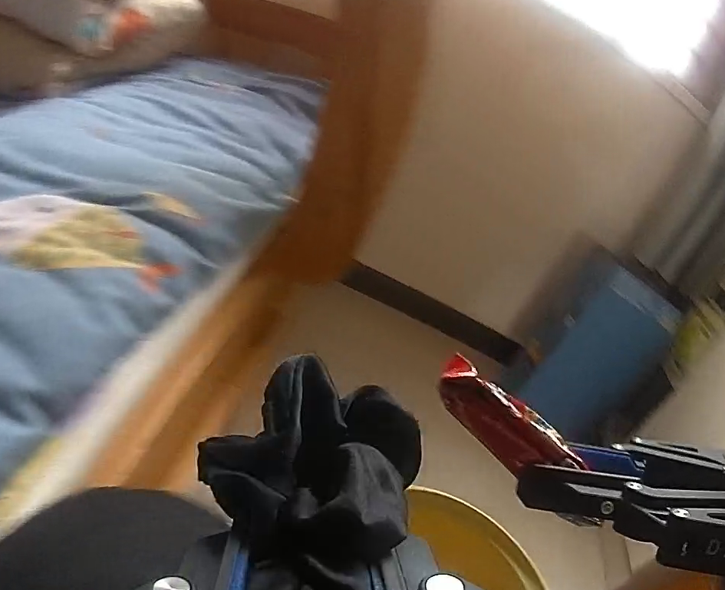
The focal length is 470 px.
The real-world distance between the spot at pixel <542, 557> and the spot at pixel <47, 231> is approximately 94.4 cm.
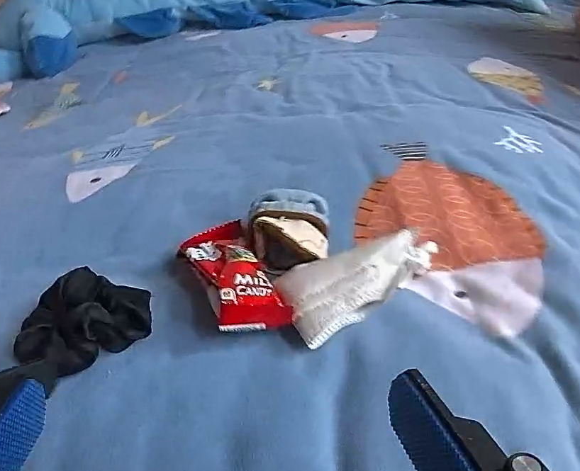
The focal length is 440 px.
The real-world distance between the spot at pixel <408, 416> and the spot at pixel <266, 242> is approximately 16.6 cm.
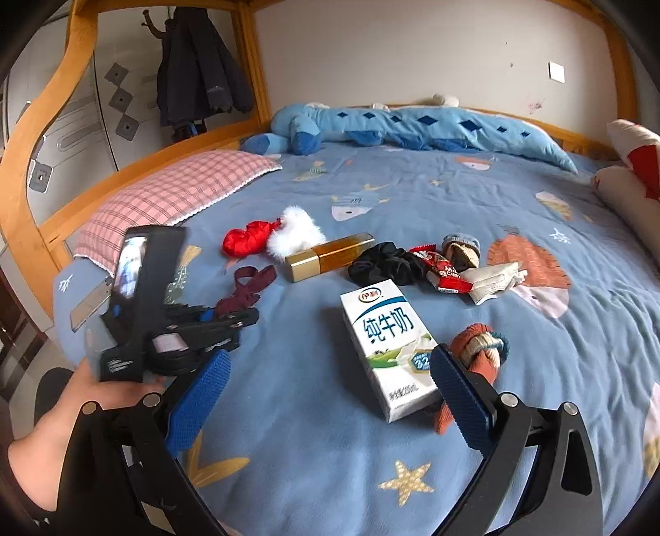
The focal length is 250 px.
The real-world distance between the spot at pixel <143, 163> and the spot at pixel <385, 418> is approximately 98.9 cm.
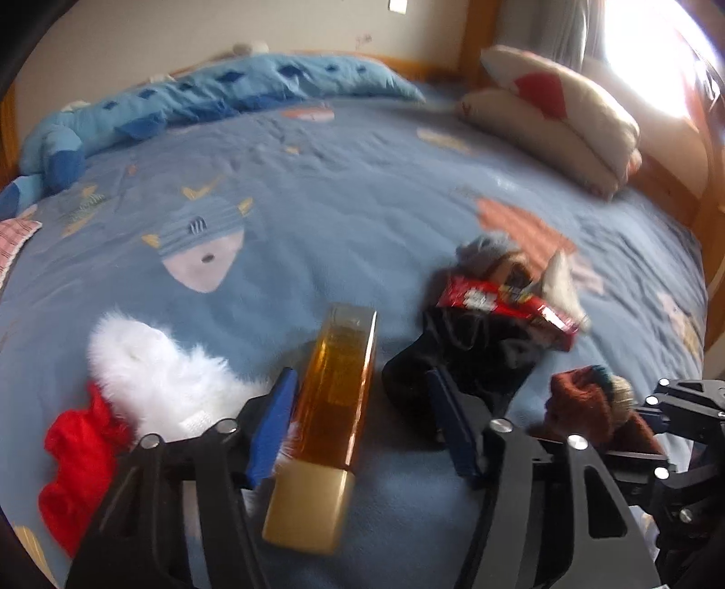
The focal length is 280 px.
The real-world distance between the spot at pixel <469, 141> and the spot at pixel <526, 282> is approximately 54.4 cm.
